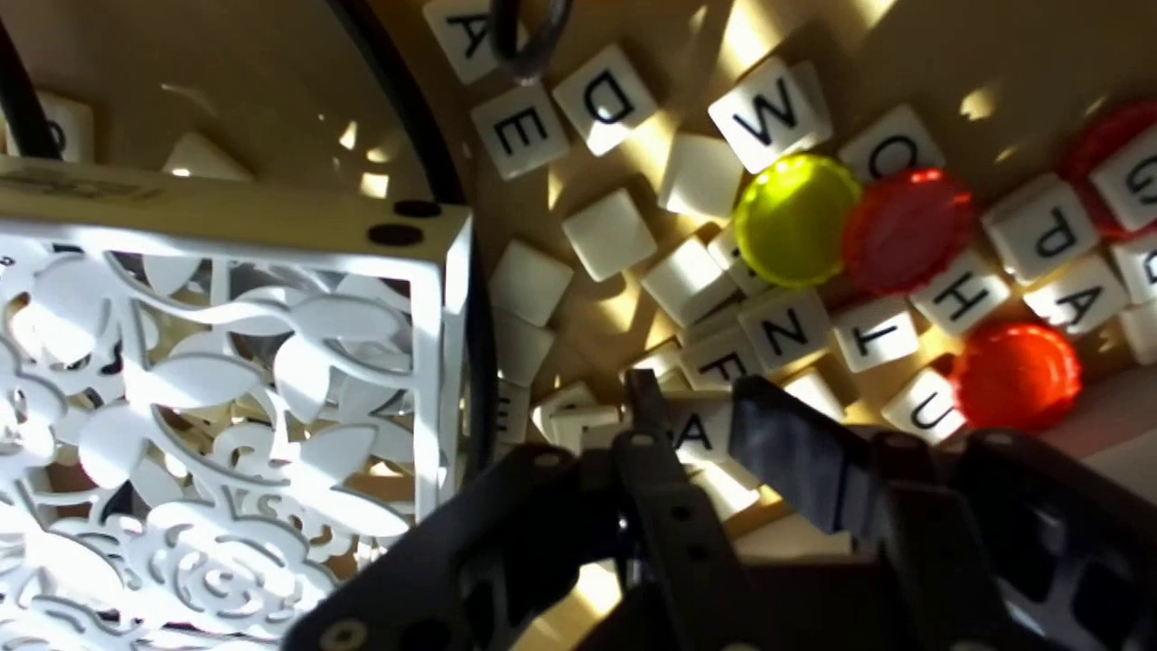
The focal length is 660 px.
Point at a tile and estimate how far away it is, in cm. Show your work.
Location: (604, 98)
Endpoints: (581, 66), (630, 133)
Apparent size = sqrt((630 - 581)^2 + (133 - 66)^2) = 83 px
Real size ≈ 1.9 cm
Depth = focal length * real size / apparent size = 660 * 1.9 / 83 = 15.1 cm
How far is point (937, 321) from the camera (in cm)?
17.1
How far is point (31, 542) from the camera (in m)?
0.16
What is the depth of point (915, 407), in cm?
18.1
